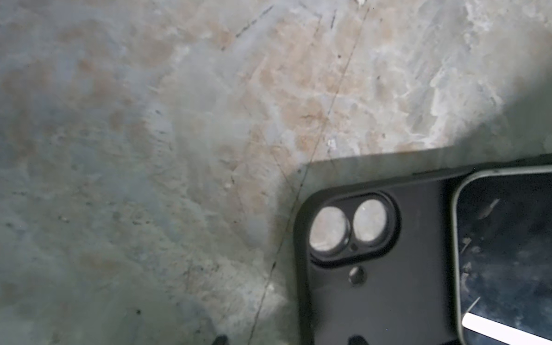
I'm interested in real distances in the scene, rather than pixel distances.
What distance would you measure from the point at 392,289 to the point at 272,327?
48mm

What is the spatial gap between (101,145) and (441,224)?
12.4 cm

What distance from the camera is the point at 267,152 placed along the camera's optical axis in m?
0.104

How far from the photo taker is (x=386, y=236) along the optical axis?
0.117 metres

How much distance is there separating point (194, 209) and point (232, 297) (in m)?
0.029

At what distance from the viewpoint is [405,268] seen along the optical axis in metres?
0.120

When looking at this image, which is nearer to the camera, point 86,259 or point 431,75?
point 86,259

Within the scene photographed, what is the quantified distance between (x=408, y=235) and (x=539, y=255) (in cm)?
4.6

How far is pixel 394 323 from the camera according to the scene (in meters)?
0.119

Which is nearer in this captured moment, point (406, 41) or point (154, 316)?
point (154, 316)

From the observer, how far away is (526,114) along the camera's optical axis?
5.50 inches

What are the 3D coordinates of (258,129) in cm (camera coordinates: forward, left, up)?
(10.3, 0.6, 1.3)

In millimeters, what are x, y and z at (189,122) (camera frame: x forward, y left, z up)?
(96, 26, 14)

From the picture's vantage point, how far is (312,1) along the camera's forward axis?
0.107 metres

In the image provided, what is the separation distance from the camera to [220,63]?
0.099 metres

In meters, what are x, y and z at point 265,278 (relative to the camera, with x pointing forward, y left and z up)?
(0.104, 0.003, -0.033)

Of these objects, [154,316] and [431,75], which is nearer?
[154,316]

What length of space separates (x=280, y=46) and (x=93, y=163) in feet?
0.217

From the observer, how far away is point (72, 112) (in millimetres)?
87

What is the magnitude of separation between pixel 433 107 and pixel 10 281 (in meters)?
0.148

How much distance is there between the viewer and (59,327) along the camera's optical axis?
0.286 ft
